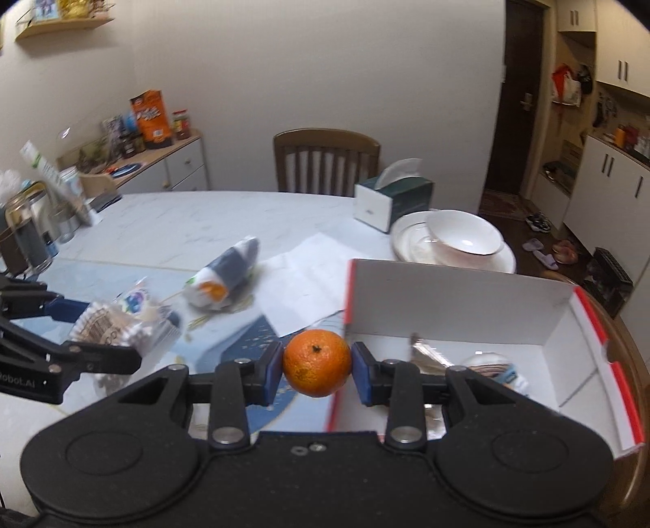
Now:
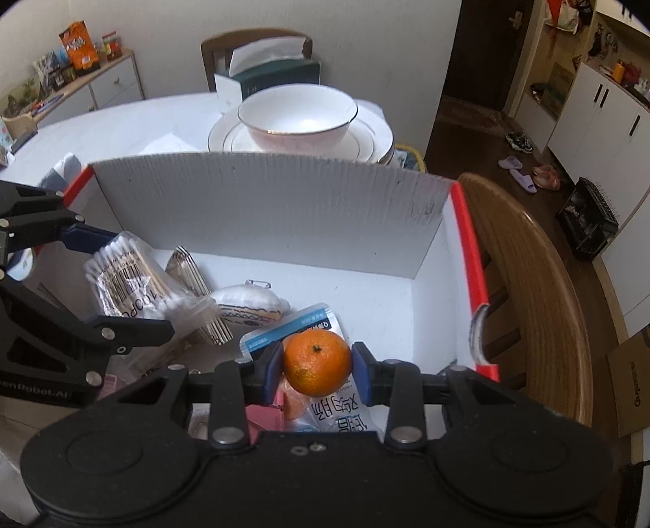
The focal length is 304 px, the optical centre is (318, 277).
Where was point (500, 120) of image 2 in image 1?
[518, 204]
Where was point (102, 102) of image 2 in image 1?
[176, 180]
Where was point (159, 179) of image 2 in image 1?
[419, 282]
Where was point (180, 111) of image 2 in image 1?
[311, 210]
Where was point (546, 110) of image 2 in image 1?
[559, 187]
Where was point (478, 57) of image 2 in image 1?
[496, 144]
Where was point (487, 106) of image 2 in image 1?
[506, 191]
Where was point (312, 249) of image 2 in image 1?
[495, 331]
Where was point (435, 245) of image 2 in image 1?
[563, 321]
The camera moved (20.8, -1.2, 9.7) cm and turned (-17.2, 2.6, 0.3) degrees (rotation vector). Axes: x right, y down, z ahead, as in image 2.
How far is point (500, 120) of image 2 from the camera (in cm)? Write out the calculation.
In image 1: (518, 204)
Lens distortion: too large to triangulate
Depth ≈ 212.6 cm
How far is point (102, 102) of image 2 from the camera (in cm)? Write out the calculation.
In image 1: (176, 180)
Lens distortion: too large to triangulate
Depth ≈ 79.9 cm
